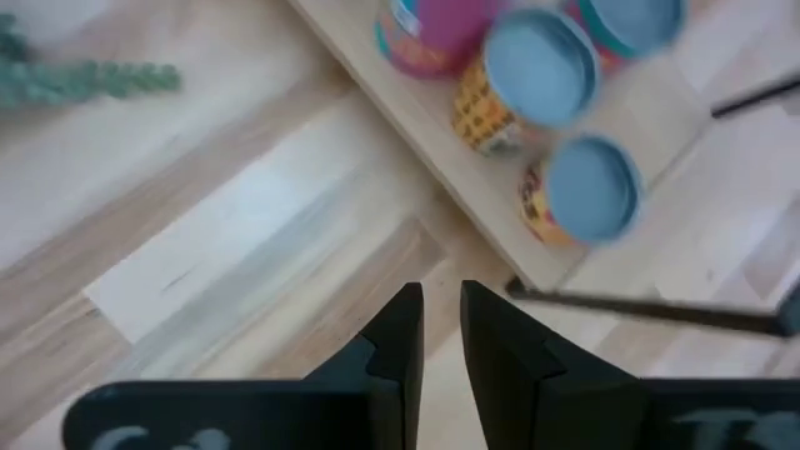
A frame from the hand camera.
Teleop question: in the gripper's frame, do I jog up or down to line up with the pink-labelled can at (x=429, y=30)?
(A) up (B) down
A
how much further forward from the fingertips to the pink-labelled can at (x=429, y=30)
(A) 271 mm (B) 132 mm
B
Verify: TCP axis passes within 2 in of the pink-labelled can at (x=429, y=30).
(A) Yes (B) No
B
